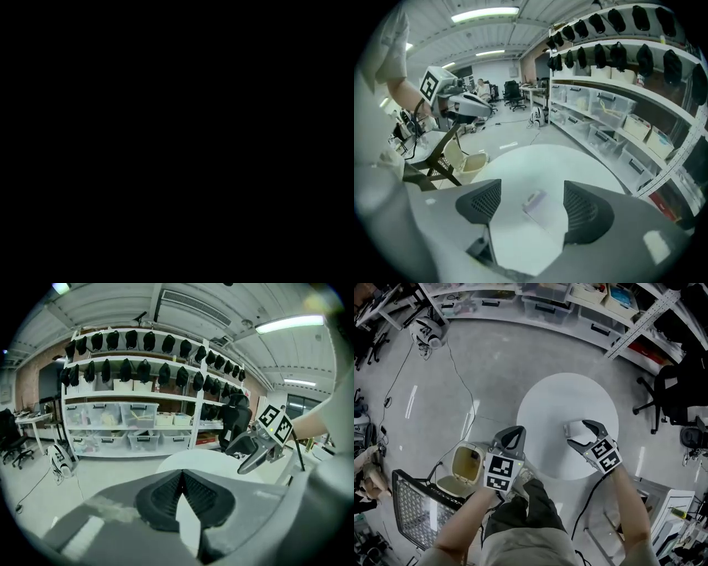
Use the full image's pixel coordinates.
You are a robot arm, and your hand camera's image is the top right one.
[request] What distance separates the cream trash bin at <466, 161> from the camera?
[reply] Relative to the camera, the cream trash bin at <466, 161> sits at a depth of 0.64 m.
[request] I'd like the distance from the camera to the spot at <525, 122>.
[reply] Along the camera's viewing axis, the spot at <525, 122> is 2.09 m out.
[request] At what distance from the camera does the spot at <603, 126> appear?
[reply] The estimated depth of the spot at <603, 126> from the camera is 0.89 m.
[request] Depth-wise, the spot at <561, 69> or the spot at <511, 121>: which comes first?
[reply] Comparing how far the spot at <561, 69> and the spot at <511, 121> are from the camera, the nearer is the spot at <561, 69>.
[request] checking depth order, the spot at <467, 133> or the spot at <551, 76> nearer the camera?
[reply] Looking at the spot at <467, 133> and the spot at <551, 76>, what sits nearer the lens is the spot at <551, 76>.
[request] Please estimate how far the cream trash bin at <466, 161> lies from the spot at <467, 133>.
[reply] Straight-line distance, the cream trash bin at <466, 161> to the spot at <467, 133>: 1.64 m.
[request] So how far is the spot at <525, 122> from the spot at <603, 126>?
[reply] The Euclidean distance from the spot at <525, 122> to the spot at <603, 126> measures 1.67 m.
